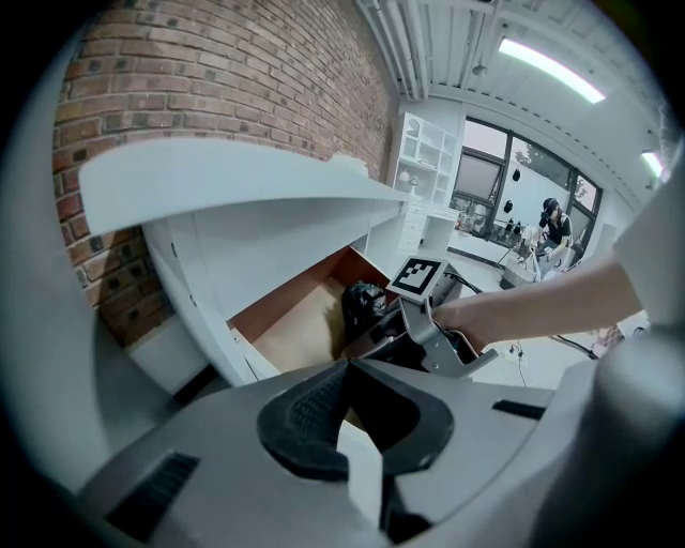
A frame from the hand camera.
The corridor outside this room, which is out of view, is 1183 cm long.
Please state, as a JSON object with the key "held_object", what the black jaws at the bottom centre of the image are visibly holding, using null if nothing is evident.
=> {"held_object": null}
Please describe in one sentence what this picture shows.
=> A fisheye view shows an open drawer with a brown interior containing a dark, shiny object, beside a brick wall, while a person's arm reaches in with a handheld device bearing a black-and-white marker and another person is visible near the windows.
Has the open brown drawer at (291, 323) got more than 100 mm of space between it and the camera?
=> Yes.
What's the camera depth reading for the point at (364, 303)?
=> It's roughly 288 mm from the lens.
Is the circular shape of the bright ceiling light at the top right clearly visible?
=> No, the light is a long strip, not circular.
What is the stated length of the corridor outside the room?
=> 1183 cm
